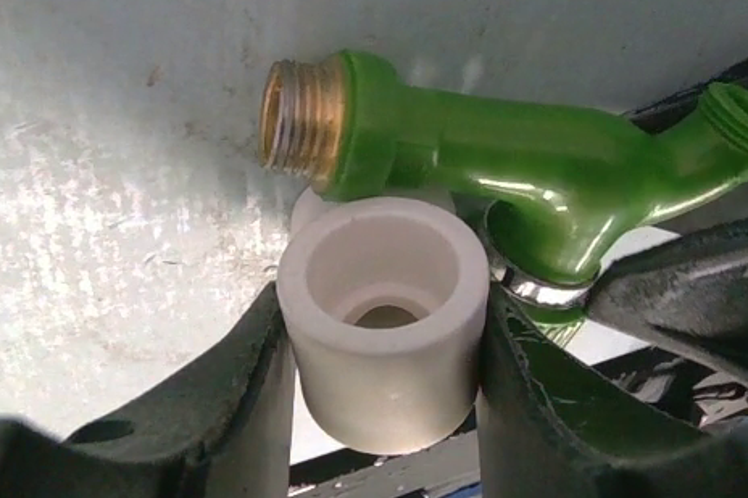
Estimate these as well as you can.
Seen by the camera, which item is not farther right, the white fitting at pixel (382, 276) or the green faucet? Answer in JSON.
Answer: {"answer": "the white fitting"}
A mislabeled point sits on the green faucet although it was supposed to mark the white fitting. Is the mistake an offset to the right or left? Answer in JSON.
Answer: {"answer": "right"}
